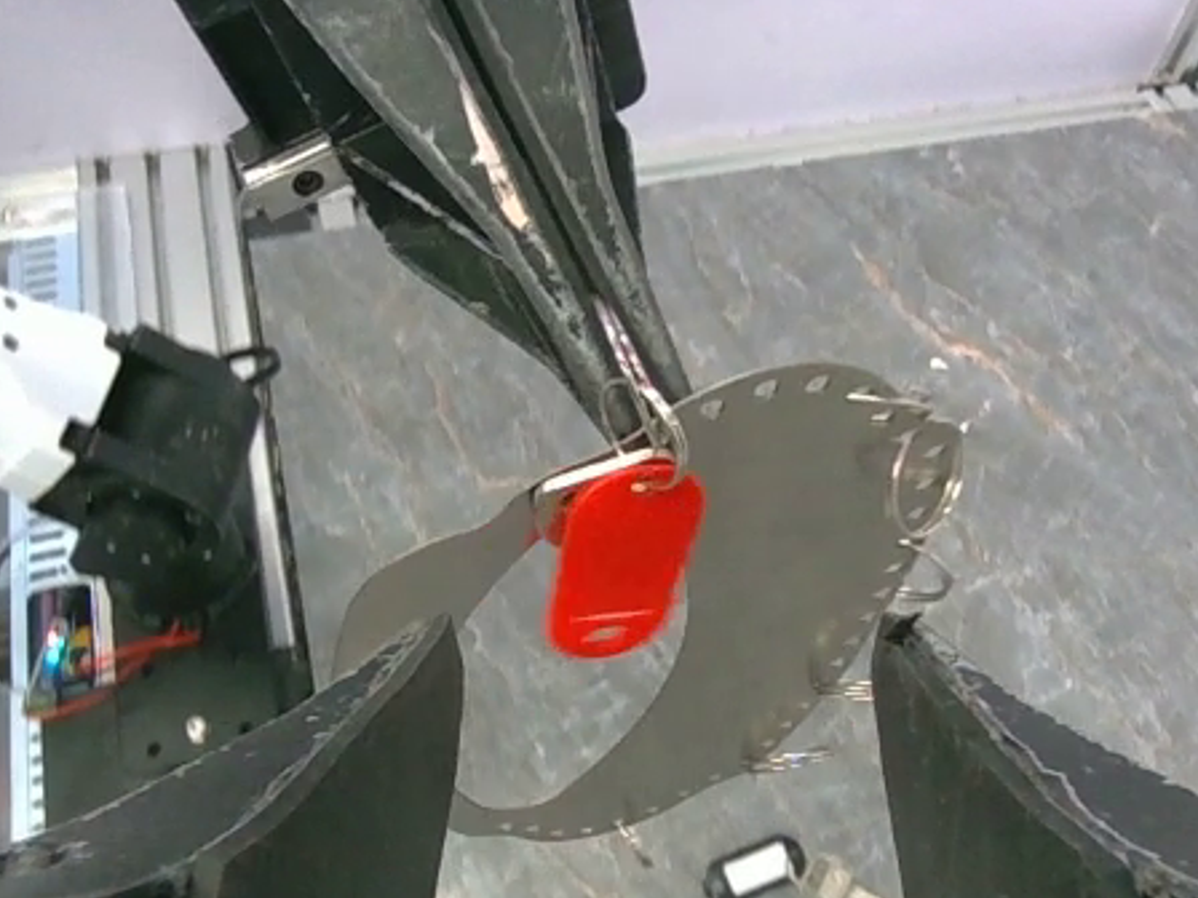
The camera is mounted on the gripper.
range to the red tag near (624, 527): 18 centimeters
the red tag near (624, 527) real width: 2 centimeters
